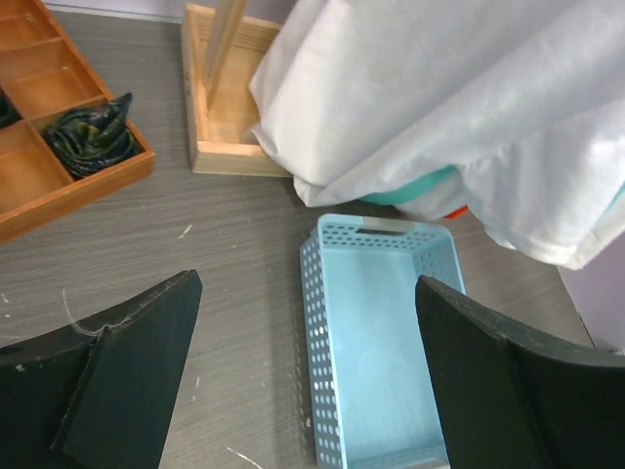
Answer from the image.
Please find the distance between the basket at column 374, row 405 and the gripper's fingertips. It's 40 centimetres.
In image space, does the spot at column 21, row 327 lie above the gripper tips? No.
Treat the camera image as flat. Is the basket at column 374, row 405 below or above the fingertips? In the camera image, the basket at column 374, row 405 is below the fingertips.
